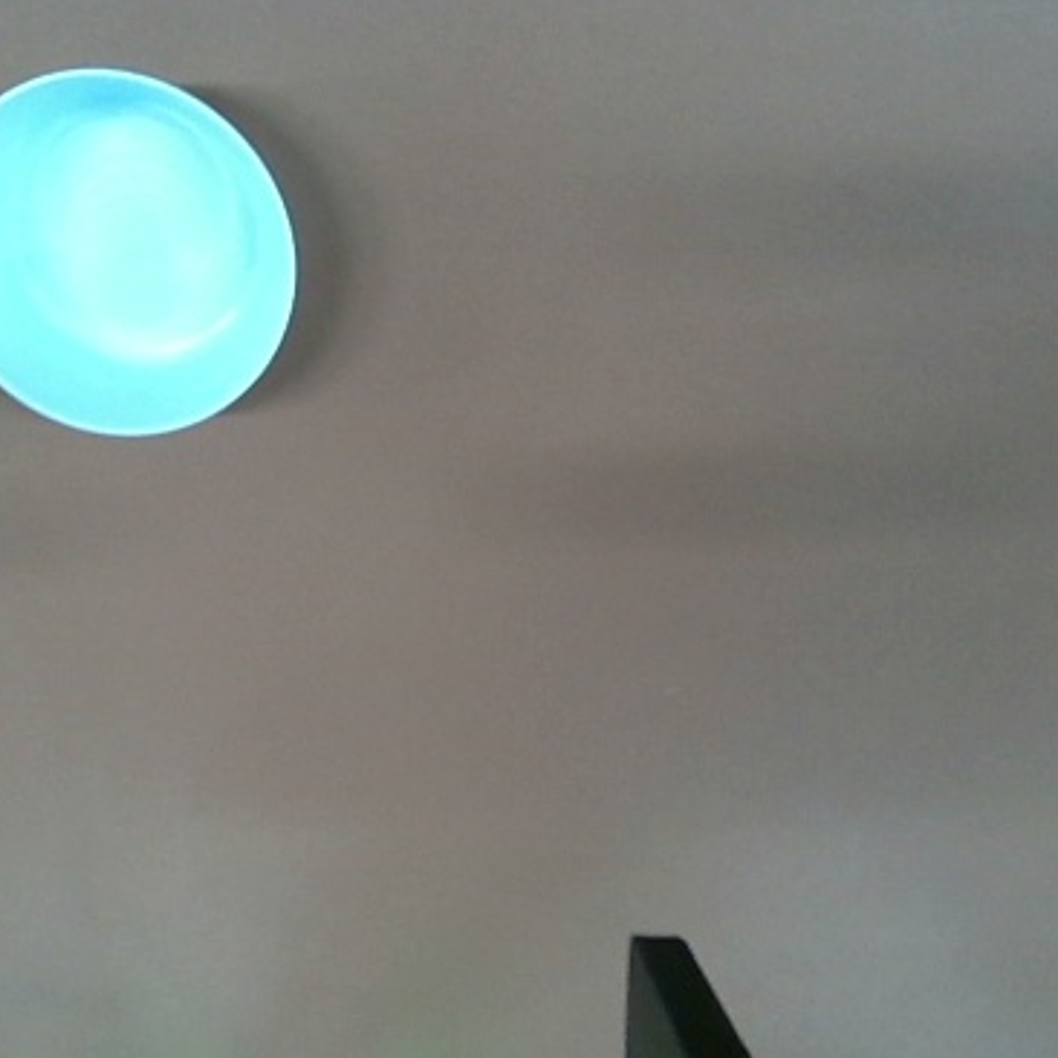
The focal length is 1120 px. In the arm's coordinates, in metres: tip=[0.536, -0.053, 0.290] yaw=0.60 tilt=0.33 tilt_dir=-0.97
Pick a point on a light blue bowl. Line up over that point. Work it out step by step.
Light blue bowl: at (111, 250)
Where the gripper would land: (343, 377)
Gap right in the picture ≈ -0.083 m
Gap up in the picture ≈ 0.050 m
Picture right, in the arm's axes = (cos(yaw), sin(yaw)) = (cos(0.60), sin(0.60)) = (0.825, 0.565)
Picture up, in the arm's axes = (-sin(yaw), cos(yaw)) = (-0.565, 0.825)
Move = gap right * picture right + gap up * picture up = -0.083 * (0.825, 0.565) + 0.050 * (-0.565, 0.825) = (-0.097, -0.006) m
Goal = tip + move = (0.536, -0.053) + (-0.097, -0.006) = (0.439, -0.059) m
Distance to move = sqrt((-0.097)^2 + (-0.006)^2) = 0.097 m
Lined up to begin with (within 0.02 m)? 0.097 >= 0.02, so no
